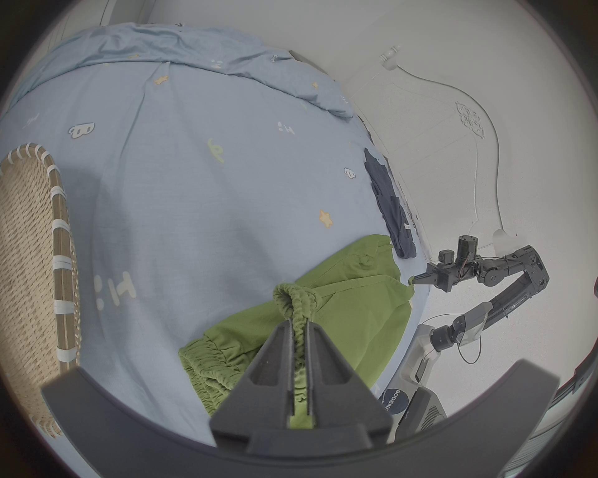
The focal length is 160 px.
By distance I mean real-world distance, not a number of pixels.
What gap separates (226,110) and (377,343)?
54.0cm

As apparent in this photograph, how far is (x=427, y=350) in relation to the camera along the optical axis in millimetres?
388

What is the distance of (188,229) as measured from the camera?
16.3 centimetres

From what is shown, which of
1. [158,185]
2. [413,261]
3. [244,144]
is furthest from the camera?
[413,261]

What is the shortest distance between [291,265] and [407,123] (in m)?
1.04

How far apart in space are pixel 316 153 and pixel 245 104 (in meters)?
0.21

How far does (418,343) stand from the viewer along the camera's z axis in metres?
0.41

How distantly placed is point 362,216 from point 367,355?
1.066 feet

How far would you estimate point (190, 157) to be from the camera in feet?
0.61

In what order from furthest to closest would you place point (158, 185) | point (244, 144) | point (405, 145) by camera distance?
1. point (405, 145)
2. point (244, 144)
3. point (158, 185)

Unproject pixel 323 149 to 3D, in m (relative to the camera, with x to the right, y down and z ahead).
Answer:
(0.069, -0.249, 0.413)

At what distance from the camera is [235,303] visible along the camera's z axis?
17.0 centimetres

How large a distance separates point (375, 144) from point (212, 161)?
1.01 meters

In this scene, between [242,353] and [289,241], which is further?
[289,241]

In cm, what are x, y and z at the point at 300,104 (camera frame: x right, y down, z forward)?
(0.4, -45.8, 45.0)

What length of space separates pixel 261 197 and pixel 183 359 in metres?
0.22

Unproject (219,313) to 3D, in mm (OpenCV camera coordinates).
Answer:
(-87, 81, 156)

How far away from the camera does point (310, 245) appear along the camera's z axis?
267mm

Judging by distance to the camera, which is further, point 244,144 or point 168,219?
point 244,144

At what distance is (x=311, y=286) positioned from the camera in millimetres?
223

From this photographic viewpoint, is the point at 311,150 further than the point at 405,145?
No

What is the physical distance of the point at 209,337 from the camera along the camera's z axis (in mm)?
118

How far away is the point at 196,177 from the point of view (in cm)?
18.5
